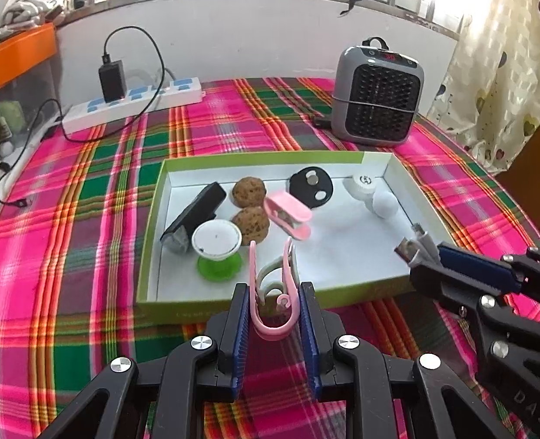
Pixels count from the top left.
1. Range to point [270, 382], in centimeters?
about 14.6 cm
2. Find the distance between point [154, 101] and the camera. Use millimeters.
about 379 mm
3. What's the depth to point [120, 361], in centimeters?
about 6.5 cm
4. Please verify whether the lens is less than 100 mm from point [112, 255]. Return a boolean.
false
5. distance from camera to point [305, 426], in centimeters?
about 12.6 cm
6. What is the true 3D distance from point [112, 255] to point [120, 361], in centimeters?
about 16.2 cm
